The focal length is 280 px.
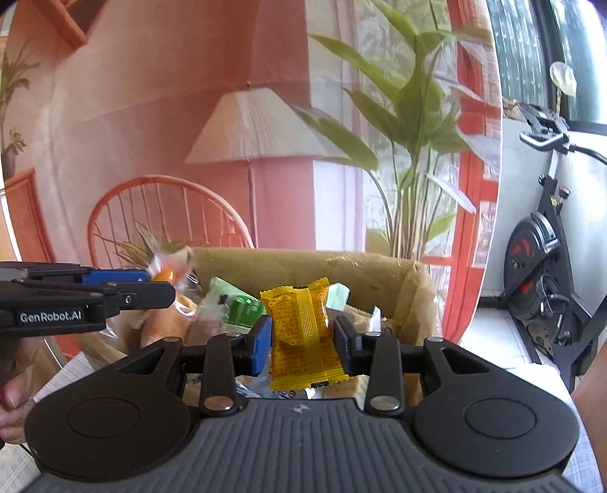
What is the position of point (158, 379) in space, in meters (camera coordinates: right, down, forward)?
(-0.037, 0.032, 0.061)

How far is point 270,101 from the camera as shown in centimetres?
40.5

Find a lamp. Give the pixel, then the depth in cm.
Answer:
(254, 125), 42.3 cm

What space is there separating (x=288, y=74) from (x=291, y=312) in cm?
40.1

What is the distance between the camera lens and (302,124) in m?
0.42

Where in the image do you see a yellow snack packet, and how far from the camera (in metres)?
[302, 334], 0.133 metres

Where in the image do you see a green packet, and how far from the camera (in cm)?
(243, 309), 22.3 cm

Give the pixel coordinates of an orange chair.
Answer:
(167, 216)

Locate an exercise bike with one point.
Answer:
(546, 258)

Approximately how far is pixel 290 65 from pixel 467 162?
1.173 ft

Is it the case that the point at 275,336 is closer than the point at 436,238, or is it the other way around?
the point at 275,336

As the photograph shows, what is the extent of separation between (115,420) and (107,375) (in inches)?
0.75

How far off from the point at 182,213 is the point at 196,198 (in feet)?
0.13

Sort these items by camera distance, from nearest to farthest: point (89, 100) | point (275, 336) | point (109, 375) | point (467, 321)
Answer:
point (109, 375), point (275, 336), point (89, 100), point (467, 321)

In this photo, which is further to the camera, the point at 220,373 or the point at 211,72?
the point at 211,72

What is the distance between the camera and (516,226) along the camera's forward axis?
1.07 m

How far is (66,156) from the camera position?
41.8 centimetres

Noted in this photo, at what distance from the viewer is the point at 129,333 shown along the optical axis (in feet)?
0.71

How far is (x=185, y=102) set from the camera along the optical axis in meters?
0.40

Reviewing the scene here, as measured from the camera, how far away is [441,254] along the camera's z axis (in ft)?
1.65

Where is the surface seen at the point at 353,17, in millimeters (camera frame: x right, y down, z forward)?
(87, -394, 343)

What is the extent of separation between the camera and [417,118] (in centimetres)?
41.2

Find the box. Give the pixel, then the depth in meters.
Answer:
(379, 266), 0.276 meters
